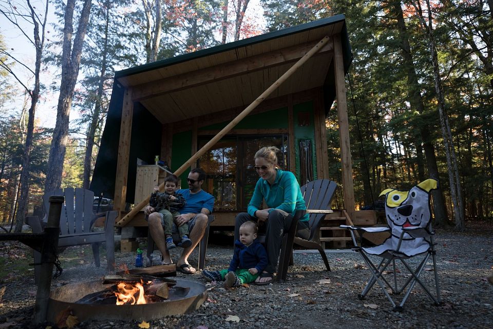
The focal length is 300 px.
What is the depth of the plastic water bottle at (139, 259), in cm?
312.1
